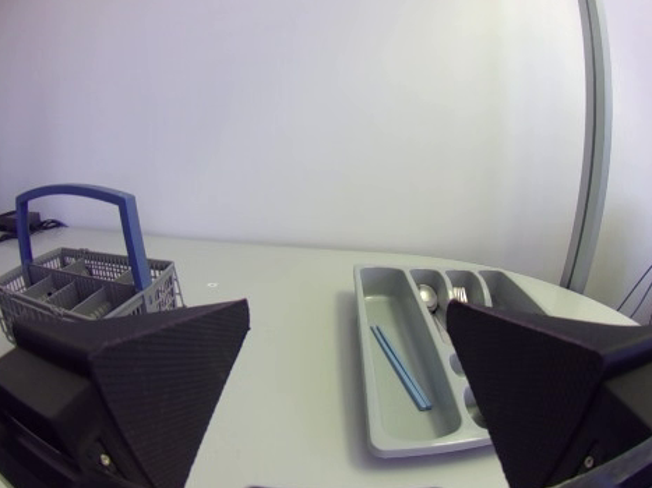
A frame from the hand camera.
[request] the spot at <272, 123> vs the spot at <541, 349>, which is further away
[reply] Farther: the spot at <272, 123>
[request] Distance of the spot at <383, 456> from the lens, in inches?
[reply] Its depth is about 8.3 inches.
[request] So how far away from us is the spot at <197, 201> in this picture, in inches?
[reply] About 32.0 inches from the camera.
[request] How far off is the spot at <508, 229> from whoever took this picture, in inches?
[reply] It's roughly 30.7 inches from the lens.
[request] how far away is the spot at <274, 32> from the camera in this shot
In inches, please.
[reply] The spot at <274, 32> sits about 26.3 inches away.
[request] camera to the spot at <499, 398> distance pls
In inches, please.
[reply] Looks like 2.6 inches.
